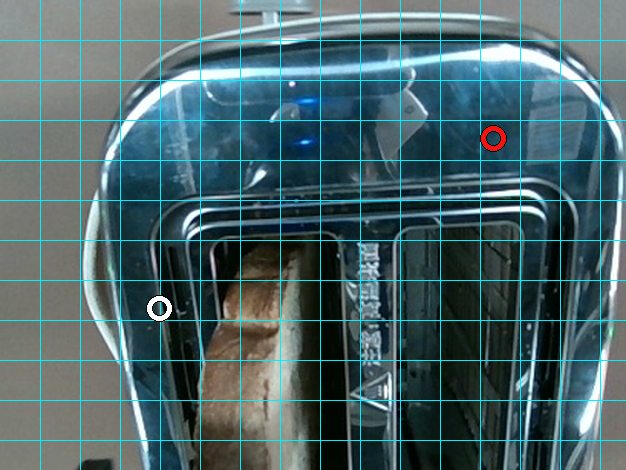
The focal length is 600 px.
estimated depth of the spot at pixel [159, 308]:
0.170 m
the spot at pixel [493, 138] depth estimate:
0.156 m
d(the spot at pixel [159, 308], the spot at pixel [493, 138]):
0.104 m
